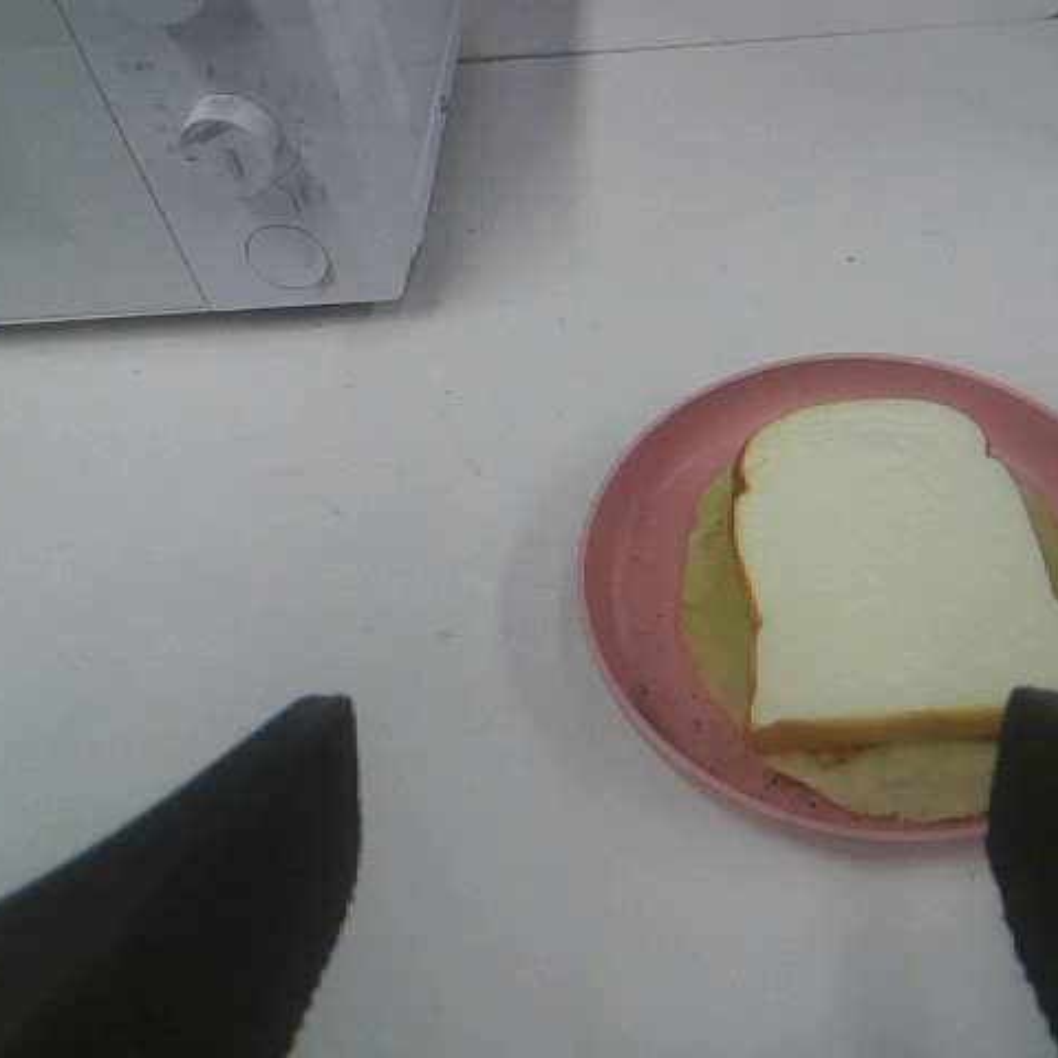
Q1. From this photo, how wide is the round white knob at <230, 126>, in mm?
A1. ~26 mm

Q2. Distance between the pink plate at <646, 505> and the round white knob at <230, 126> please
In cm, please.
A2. ~22.0 cm

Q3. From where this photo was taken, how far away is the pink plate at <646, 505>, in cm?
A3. ~44.0 cm

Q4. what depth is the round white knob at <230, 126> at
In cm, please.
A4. ~43.4 cm

